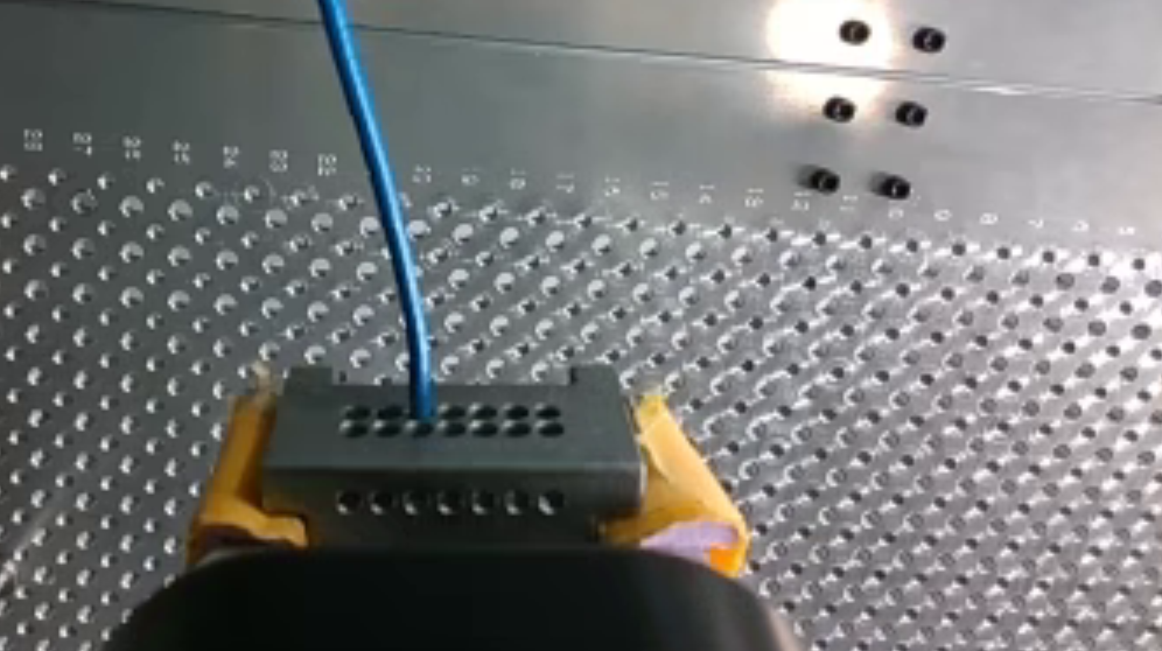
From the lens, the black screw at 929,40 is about 421 millimetres away.
